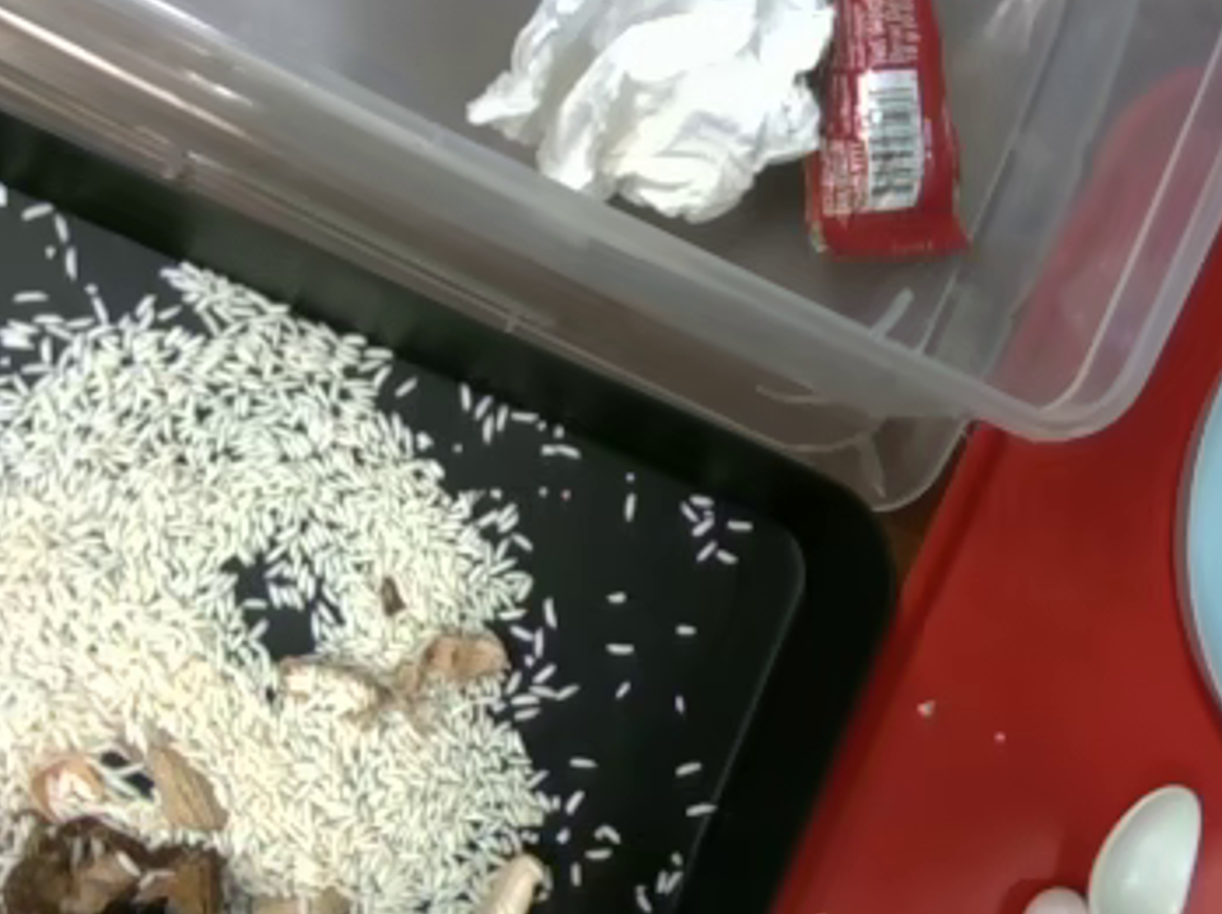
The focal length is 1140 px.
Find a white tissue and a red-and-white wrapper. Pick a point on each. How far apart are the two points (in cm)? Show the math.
White tissue: pixel (653, 89), depth ≈ 26.0 cm
Red-and-white wrapper: pixel (884, 166), depth ≈ 28.0 cm
Offset in the image plane ≈ 5.6 cm
Depth offset = 28.0 − 26.0 = 2.0 cm
Total distance = √(offset in the image plane² + depth offset²) = √(5.6² + 2.0²) = 5.9 cm
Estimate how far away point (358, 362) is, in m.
0.274
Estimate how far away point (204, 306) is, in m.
0.265
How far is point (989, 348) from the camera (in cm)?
30.8
